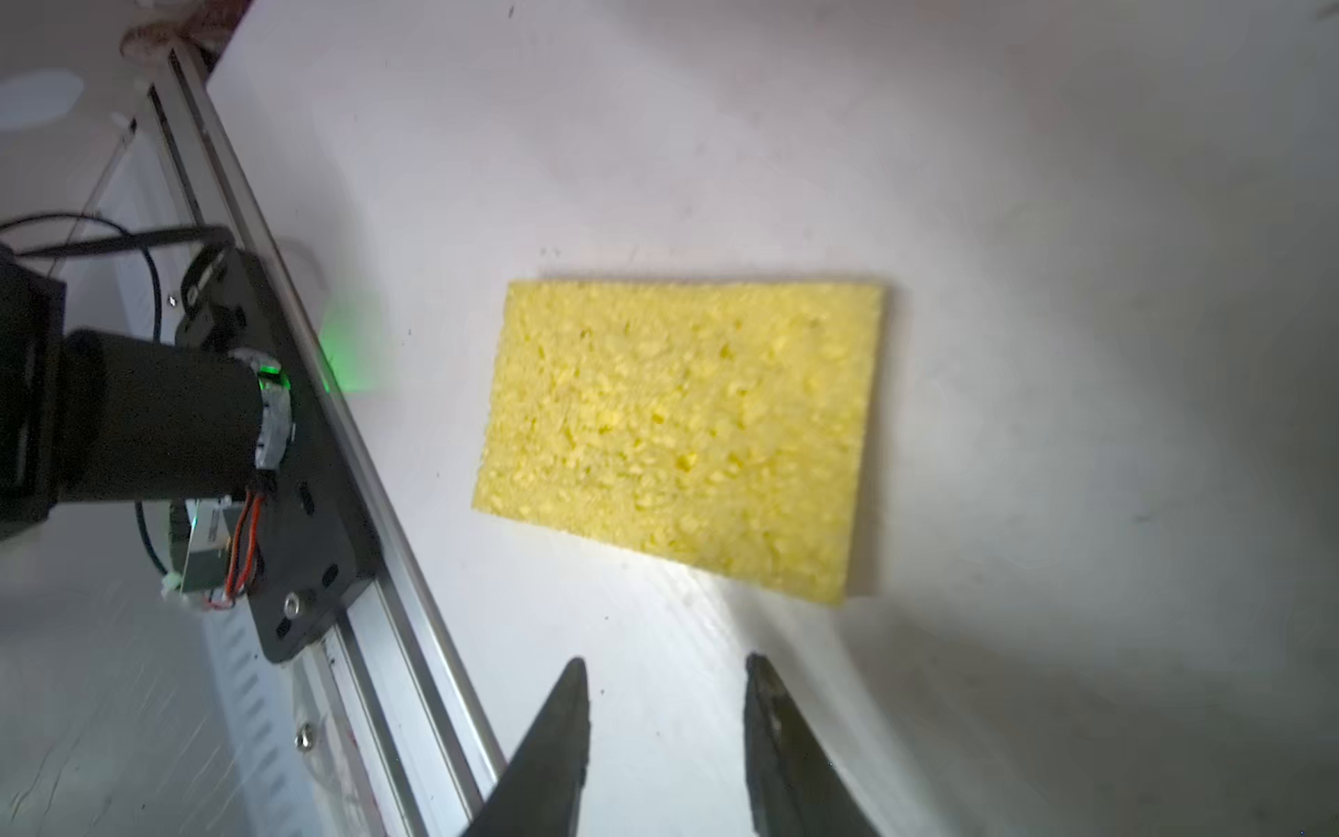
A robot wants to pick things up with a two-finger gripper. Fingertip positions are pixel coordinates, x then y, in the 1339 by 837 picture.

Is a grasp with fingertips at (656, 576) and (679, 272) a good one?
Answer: Yes

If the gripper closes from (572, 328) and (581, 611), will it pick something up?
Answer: No

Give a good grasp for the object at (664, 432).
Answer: [[630, 569], [673, 269]]

